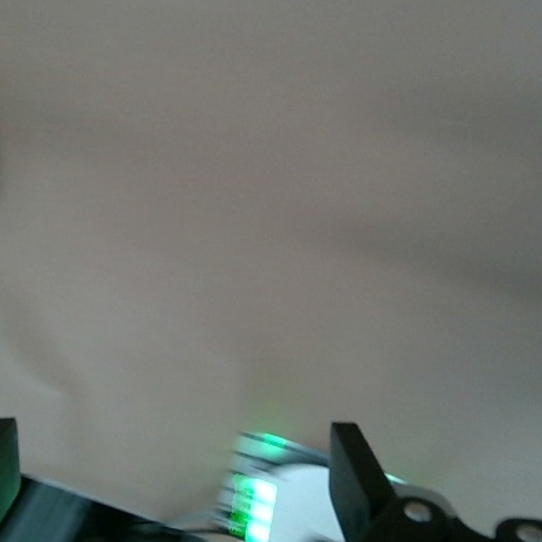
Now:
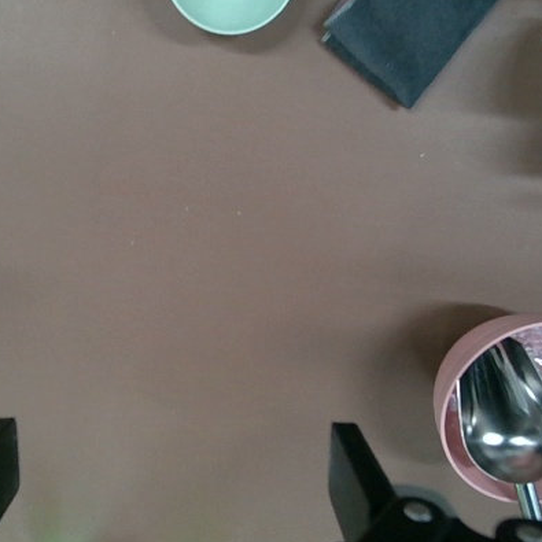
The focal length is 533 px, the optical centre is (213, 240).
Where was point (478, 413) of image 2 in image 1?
out of view
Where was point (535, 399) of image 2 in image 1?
out of view
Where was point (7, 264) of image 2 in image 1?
[283, 131]
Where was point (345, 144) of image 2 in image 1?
out of view
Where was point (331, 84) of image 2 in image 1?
out of view
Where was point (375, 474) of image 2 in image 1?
on the gripper
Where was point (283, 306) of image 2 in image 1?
out of view
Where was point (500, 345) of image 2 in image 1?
out of view
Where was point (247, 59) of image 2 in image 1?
out of view
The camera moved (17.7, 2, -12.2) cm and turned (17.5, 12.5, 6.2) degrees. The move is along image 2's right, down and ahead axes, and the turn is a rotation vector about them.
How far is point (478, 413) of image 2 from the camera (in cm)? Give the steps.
Same point in image 1: out of view, so can't triangulate
Estimated depth ≈ 52.9 cm
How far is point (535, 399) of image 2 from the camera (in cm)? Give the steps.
Same point in image 1: out of view, so can't triangulate
Estimated depth ≈ 51.6 cm
